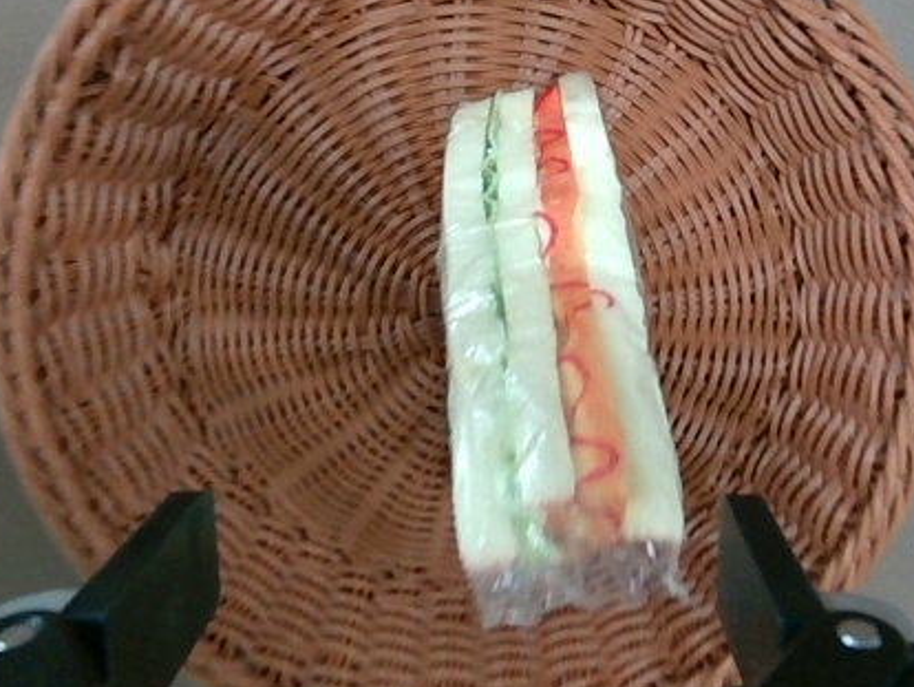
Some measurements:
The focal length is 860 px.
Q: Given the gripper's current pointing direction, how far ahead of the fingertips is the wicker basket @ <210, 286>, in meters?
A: 0.139
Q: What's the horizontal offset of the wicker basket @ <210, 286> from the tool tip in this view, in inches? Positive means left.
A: +4.0
